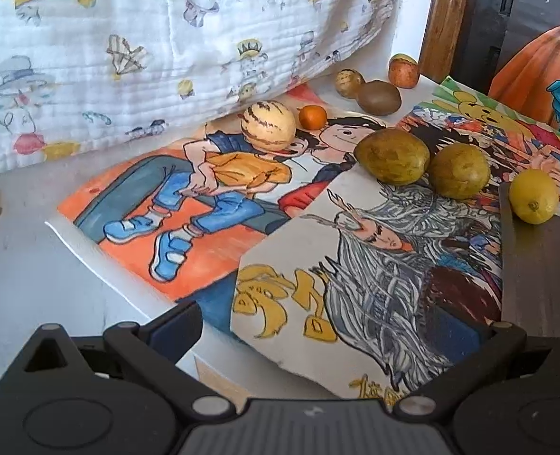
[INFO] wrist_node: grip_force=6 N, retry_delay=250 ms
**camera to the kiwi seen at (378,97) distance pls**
~0.449 metres

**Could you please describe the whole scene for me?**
A table is partly covered by a surface printed with colourful cartoon-style drawings, and several round, fruit-like items in different colours rest on and around it. A white fabric with a colourful pattern is at the upper left, and part of a dark tray is at the right. Dark gripper fingers reach in from the bottom edge.

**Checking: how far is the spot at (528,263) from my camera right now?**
~0.240 metres

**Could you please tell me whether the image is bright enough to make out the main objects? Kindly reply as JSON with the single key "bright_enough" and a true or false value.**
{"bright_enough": true}

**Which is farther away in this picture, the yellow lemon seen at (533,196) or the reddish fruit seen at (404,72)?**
The reddish fruit

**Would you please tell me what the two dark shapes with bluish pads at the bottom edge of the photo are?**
They appear to be the fingers of the gripper that the camera is mounted on.

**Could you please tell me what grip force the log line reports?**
It reports 6 N.

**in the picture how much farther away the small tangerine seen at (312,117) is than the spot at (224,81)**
~0.094 metres

